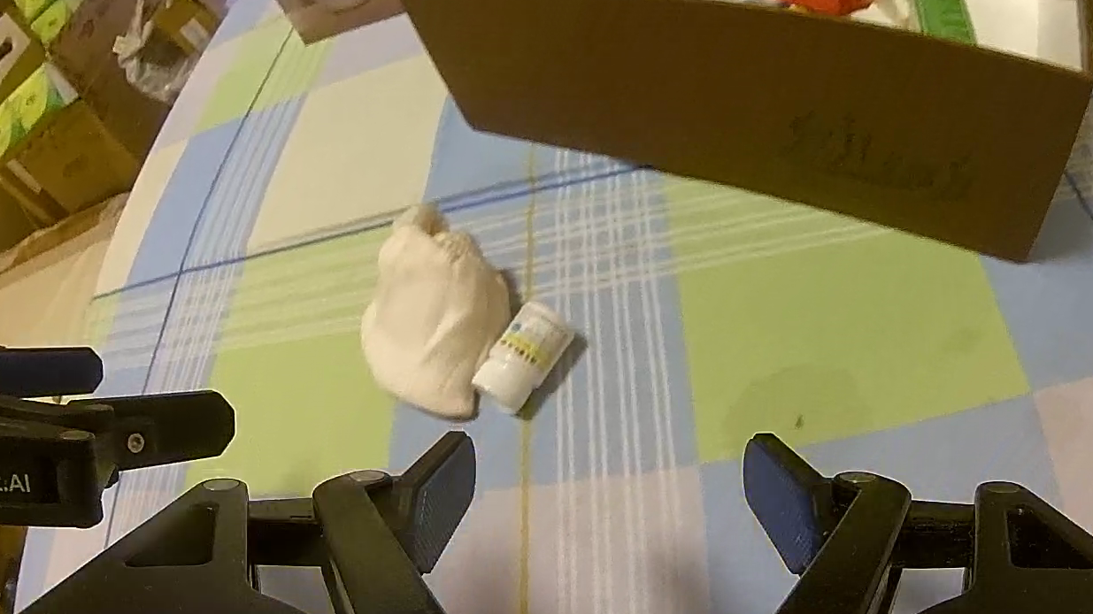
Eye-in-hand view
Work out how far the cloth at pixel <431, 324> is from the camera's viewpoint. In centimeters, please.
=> 29.4 cm
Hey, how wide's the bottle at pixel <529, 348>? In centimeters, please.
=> 2.6 cm
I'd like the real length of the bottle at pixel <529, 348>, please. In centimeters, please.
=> 4.7 cm
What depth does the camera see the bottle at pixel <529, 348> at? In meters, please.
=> 0.287 m
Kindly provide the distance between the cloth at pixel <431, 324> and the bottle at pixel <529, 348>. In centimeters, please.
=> 4.8 cm
